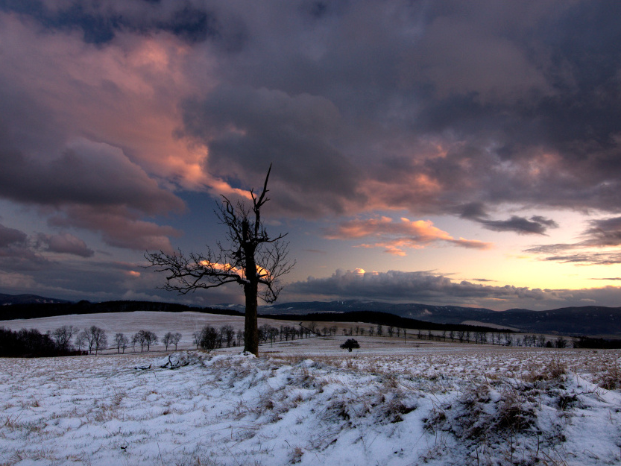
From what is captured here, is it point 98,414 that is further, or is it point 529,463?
point 98,414

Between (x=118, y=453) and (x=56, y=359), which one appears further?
(x=56, y=359)

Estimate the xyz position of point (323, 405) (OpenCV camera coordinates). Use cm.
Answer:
(23, 301, 540)

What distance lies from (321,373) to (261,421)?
2.77 meters

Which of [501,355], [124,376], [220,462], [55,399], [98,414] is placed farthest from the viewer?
[501,355]

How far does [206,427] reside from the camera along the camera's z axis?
17.3 feet

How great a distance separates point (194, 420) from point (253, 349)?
29.7 feet

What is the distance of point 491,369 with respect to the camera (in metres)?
12.0

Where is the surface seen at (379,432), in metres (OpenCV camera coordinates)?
(0.93, 2.69, 4.18)

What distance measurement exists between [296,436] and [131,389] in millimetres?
6278

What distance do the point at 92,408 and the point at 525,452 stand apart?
26.1 ft

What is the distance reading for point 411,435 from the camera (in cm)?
401

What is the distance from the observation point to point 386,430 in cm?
420

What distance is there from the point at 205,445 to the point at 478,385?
14.6ft

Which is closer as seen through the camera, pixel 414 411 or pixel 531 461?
pixel 531 461

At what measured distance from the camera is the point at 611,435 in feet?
10.6

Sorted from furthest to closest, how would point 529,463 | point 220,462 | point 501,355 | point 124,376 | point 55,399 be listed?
point 501,355, point 124,376, point 55,399, point 220,462, point 529,463

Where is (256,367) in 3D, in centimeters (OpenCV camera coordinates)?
(-155, 390, 893)

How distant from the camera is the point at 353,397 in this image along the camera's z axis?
5332 mm

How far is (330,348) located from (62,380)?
185 ft

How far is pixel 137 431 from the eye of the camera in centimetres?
524

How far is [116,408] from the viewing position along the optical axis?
21.9 feet

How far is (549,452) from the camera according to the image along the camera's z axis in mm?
3177
